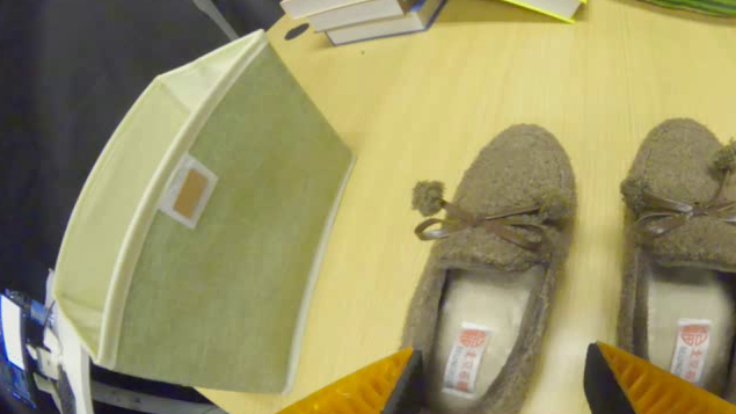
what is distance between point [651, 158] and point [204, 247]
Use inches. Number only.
11
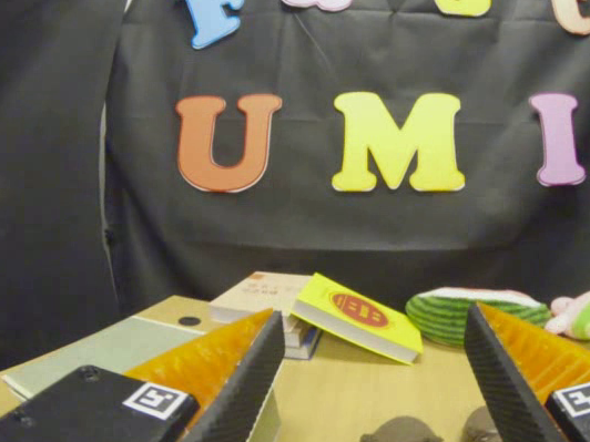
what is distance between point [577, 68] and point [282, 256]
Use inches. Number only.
43
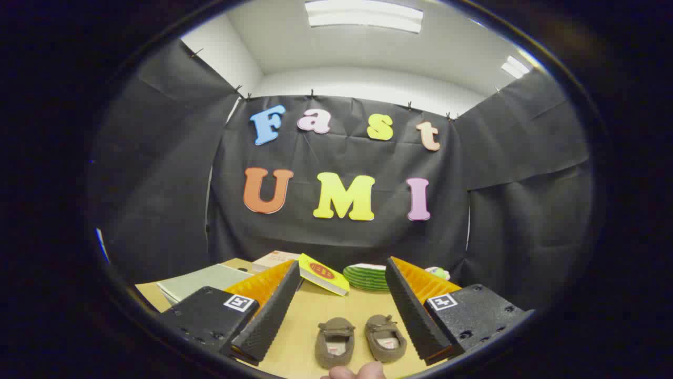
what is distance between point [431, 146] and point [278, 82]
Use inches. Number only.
63
